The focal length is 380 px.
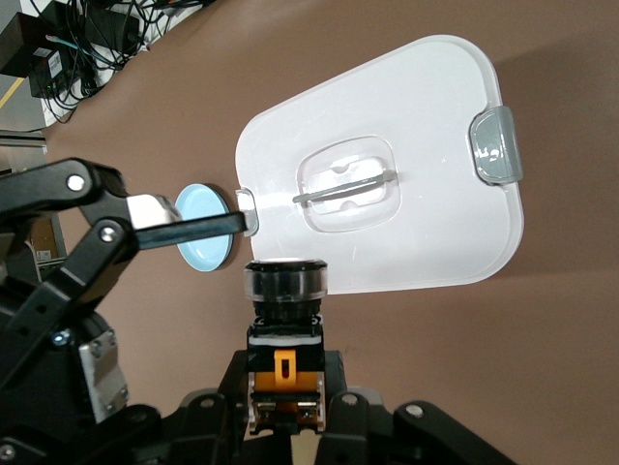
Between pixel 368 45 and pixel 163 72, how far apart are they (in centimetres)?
49.8

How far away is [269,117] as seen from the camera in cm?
46.0

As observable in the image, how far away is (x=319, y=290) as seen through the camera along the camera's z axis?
0.135m

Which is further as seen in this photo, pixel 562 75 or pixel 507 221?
pixel 562 75

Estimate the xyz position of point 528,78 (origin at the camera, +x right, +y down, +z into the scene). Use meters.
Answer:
(0.252, -0.180, 0.431)

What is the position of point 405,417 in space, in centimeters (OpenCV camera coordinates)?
(2.7, 5.2, 10.6)

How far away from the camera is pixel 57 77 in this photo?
1037 mm

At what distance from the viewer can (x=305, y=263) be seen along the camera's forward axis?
0.446ft

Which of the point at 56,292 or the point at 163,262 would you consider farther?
the point at 163,262

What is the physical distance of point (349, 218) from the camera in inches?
16.49

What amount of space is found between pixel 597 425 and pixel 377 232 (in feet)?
1.147

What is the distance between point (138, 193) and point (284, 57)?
533 mm

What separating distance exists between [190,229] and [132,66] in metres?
0.899

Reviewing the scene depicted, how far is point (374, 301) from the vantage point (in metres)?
0.585

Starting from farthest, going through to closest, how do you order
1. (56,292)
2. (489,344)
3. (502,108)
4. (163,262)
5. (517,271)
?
(163,262) → (489,344) → (517,271) → (502,108) → (56,292)

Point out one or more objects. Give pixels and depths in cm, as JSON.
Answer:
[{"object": "switch", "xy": [285, 321], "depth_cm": 13.6}]

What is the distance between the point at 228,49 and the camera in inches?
27.40

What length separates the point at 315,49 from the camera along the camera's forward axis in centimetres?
58.8
